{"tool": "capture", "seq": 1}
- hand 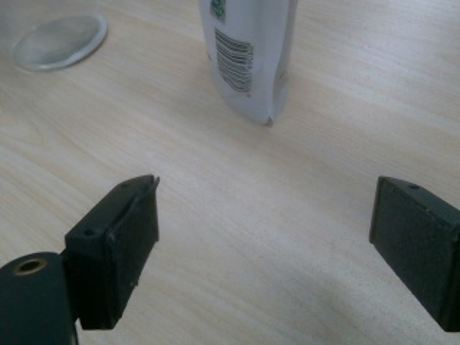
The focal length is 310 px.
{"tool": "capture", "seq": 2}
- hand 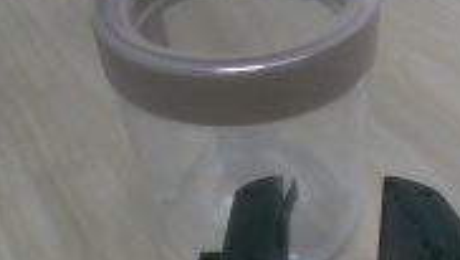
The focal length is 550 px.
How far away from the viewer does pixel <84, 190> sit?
roughly 23.5 centimetres
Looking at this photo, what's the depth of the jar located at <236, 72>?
roughly 13.1 centimetres
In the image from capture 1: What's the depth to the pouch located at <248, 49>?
roughly 15.6 centimetres
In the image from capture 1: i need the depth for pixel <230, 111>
roughly 19.2 centimetres
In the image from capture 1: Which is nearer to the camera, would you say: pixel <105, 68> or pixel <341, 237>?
pixel <341, 237>
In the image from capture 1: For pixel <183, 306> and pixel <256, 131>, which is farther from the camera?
pixel <256, 131>
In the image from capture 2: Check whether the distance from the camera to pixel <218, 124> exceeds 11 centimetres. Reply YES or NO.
YES
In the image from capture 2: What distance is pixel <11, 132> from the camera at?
roughly 26.8 centimetres
